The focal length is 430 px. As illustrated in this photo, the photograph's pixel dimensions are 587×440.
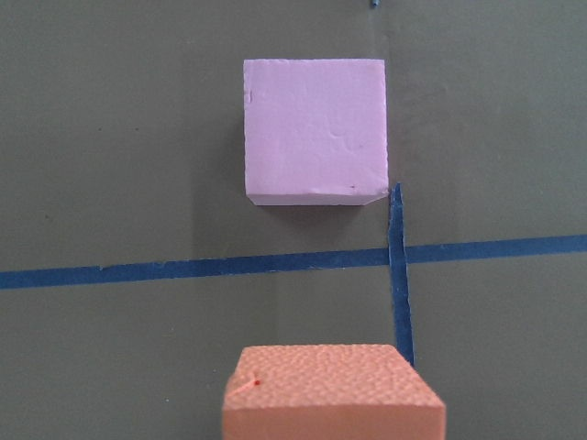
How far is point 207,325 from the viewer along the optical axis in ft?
0.777

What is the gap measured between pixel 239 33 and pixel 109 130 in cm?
9.2

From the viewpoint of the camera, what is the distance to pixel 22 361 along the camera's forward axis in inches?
9.18

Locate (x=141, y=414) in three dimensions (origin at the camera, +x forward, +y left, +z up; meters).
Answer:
(0.233, 0.083, -0.105)

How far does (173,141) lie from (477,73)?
0.179 metres

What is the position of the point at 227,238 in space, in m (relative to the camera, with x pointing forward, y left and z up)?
(0.239, 0.038, -0.009)

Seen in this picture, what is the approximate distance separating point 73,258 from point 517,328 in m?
0.252

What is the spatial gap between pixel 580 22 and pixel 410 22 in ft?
0.334

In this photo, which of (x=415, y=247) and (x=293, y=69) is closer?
(x=293, y=69)

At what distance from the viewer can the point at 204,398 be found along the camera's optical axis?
23.5 centimetres

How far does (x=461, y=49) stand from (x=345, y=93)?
0.107m

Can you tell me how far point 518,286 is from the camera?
0.794 feet

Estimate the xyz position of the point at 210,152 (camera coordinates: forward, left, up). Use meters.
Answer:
(0.241, 0.047, 0.040)

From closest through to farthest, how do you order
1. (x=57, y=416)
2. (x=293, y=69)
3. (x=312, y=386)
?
1. (x=312, y=386)
2. (x=293, y=69)
3. (x=57, y=416)

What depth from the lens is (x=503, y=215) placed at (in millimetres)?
244

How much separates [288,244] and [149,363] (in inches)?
3.97

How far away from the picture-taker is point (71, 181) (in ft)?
0.782

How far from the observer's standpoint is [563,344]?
241 millimetres

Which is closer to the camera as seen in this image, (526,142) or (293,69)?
(293,69)

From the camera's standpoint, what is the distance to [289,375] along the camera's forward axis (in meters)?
0.123

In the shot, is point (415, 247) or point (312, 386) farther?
point (415, 247)

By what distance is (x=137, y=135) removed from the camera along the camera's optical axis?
241 mm

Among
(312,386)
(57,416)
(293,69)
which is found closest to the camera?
(312,386)
